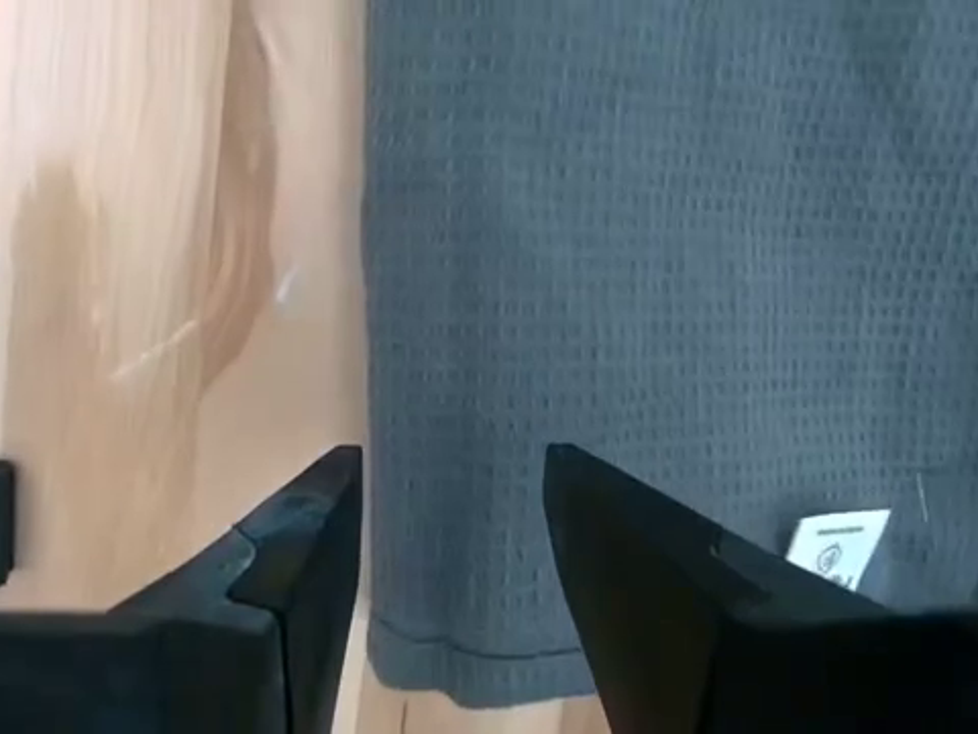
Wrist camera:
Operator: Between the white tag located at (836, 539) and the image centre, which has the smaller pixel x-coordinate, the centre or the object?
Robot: The centre
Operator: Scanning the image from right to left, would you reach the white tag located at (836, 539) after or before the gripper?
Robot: Before
